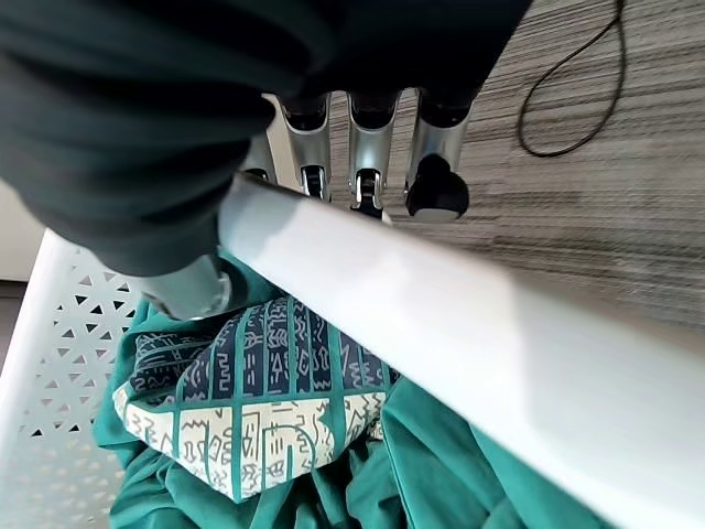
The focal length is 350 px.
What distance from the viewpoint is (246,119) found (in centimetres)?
6.1

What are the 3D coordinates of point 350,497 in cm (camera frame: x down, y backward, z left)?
(8.7, -14.0, -0.6)

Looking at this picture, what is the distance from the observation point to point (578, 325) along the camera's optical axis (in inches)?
2.24

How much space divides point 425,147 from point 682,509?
10.4 cm

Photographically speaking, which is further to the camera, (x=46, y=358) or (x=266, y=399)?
(x=46, y=358)

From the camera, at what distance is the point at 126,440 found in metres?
0.212

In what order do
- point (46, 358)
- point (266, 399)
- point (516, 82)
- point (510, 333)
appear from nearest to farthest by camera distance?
point (510, 333), point (266, 399), point (46, 358), point (516, 82)

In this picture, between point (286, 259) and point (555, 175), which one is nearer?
point (286, 259)

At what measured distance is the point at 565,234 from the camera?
1.700 ft

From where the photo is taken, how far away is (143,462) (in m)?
0.212

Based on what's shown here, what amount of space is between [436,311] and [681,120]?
2.009ft

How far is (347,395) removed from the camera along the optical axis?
140 millimetres

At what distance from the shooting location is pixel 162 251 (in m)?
0.069

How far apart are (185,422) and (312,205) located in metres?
0.109

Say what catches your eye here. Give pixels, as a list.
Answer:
- patterned cloth (248, 408)

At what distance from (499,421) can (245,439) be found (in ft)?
0.361

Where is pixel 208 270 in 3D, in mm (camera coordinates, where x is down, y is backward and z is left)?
(-2, -84, 30)

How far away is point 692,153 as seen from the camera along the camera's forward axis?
1.435 ft
